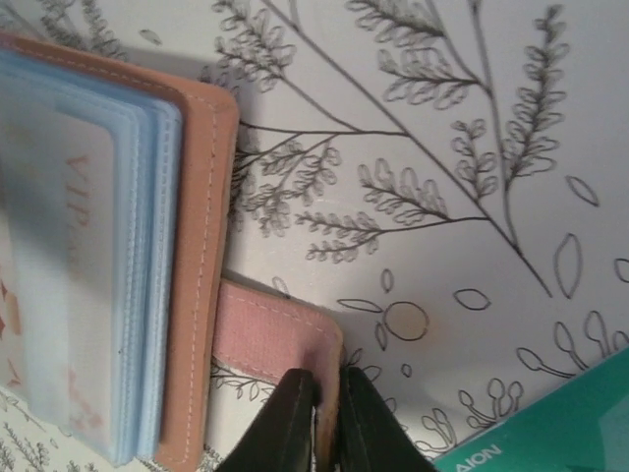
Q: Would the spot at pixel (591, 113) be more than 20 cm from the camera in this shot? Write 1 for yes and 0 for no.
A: 0
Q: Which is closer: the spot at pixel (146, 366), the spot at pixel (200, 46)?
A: the spot at pixel (200, 46)
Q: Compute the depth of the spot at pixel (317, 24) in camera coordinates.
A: 7.3 cm
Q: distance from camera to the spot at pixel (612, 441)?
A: 7.7 cm
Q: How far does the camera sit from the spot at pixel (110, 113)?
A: 8.1 cm
